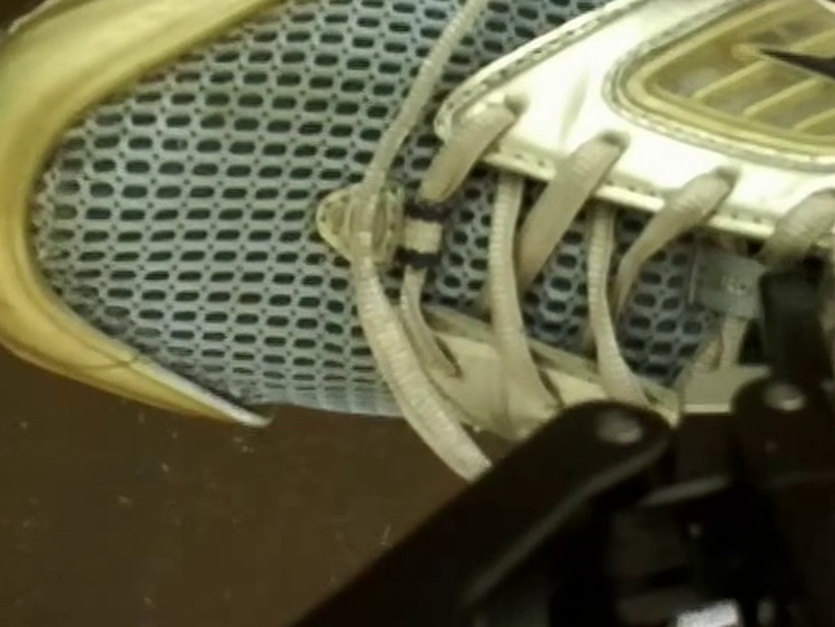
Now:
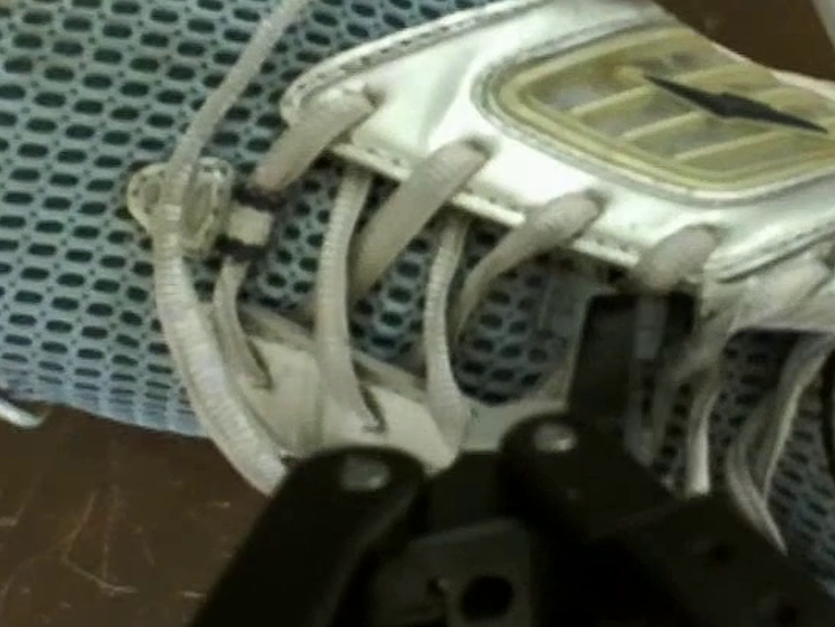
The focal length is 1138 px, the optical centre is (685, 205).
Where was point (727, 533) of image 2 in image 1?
on the gripper
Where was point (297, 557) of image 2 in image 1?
on the gripper
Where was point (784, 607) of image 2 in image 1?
on the gripper
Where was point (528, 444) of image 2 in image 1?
on the gripper
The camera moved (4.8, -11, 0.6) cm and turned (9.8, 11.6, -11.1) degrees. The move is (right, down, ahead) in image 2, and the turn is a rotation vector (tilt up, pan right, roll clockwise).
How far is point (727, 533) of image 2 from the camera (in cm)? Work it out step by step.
In image 1: it moves with the camera, so can't triangulate
Estimated depth ≈ 9.5 cm
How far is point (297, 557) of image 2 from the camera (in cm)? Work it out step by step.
In image 1: it moves with the camera, so can't triangulate
Estimated depth ≈ 9.8 cm
